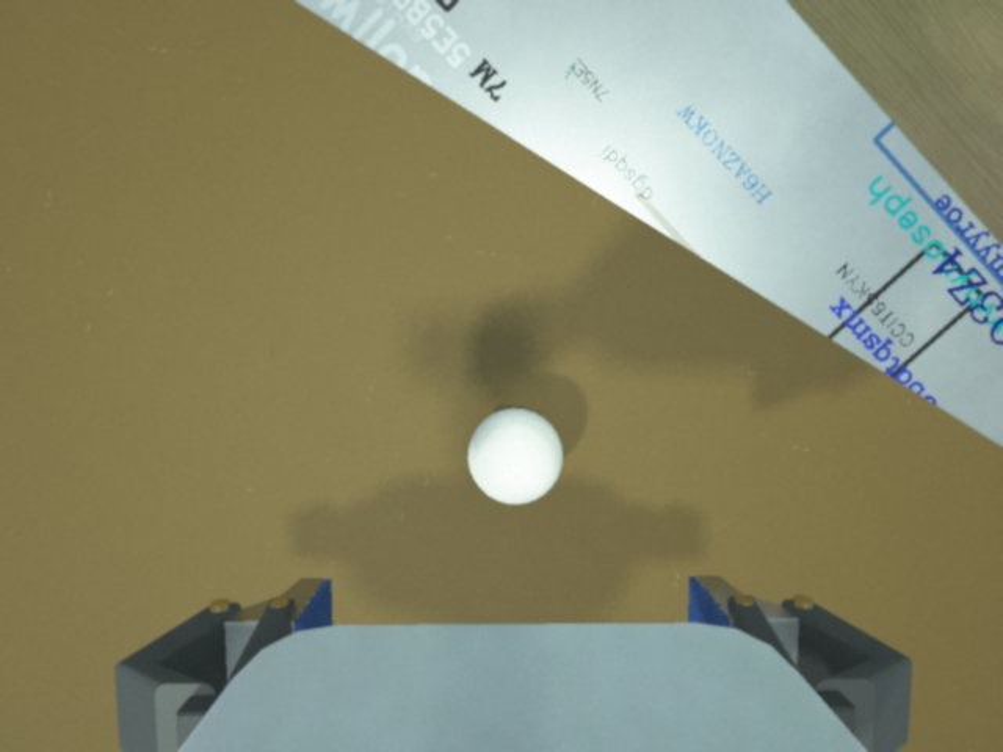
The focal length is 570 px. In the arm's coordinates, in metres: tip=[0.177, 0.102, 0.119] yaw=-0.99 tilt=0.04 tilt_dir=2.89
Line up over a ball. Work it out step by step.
Ball: at (514, 456)
Going straight down, the gripper lands at: (512, 497)
Error right in the picture ~ 0.001 m
Error up in the picture ~ 0.029 m
Picture right, in the arm's axes = (cos(yaw), sin(yaw)) = (cos(-0.99), sin(-0.99)) = (0.549, -0.836)
Picture up, in the arm's axes = (-sin(yaw), cos(yaw)) = (0.836, 0.549)
Move = error right * picture right + error up * picture up = 0.001 * (0.549, -0.836) + 0.029 * (0.836, 0.549) = (0.025, 0.015) m
New position = tip + move = (0.177, 0.102) + (0.025, 0.015) = (0.202, 0.117) m
Length of the move = sqrt(0.025**2 + 0.015**2) = 0.029 m
Lined up before moving (within 0.02 m)? 0.029 >= 0.02, so no
